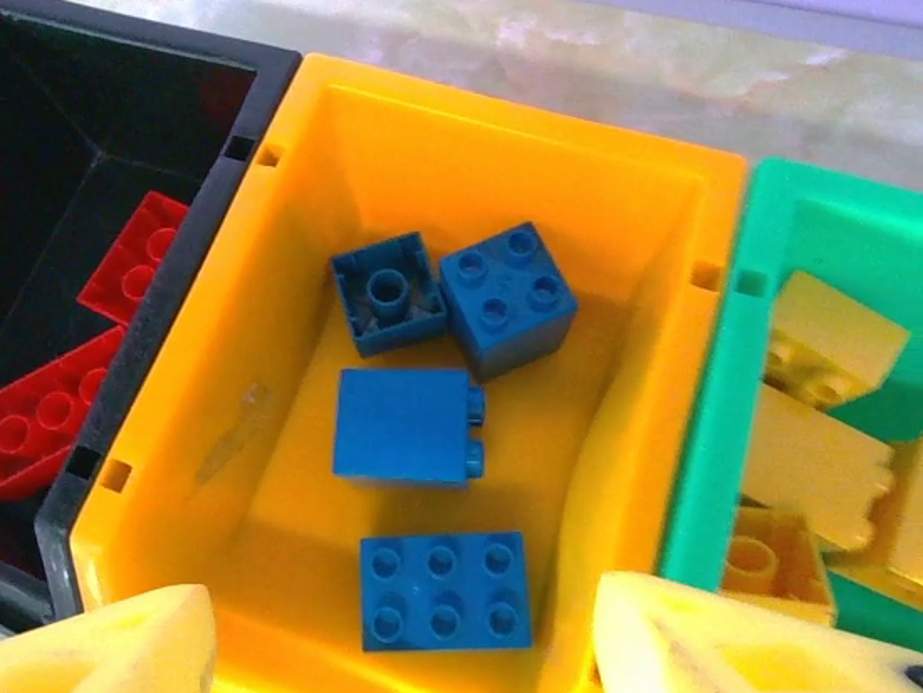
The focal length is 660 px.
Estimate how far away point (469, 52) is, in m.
0.271
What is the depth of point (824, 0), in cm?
27.1
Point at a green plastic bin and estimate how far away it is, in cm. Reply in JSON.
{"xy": [849, 230], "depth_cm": 15.5}
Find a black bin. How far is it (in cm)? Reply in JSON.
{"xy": [19, 135], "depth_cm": 23.2}
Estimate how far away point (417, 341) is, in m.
0.220
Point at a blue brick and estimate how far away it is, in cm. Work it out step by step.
Position in the image: (447, 591)
Edges: (360, 595), (528, 589)
Apparent span = sqrt((528 - 360)^2 + (595 - 589)^2) = 168 px
True span ≈ 4.8 cm
Distance from the camera = focal length * true span / apparent span = 660 * 4.8 / 168 = 18.9 cm
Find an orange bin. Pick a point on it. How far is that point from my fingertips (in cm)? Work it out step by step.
Where the fingertips would meet: pixel (403, 609), depth ≈ 9.3 cm
Orange bin: pixel (215, 490), depth ≈ 18.8 cm
Forward = object depth - fingertip depth = 18.8 - 9.3 = 9.5 cm
Right of the fingertips ≈ -5.2 cm
Down from the fingertips ≈ 0.3 cm
Total distance = sqrt(forward^2 + right^2 + down^2) = sqrt(9.5^2 + (-5.2)^2 + 0.3^2) = 10.8 cm
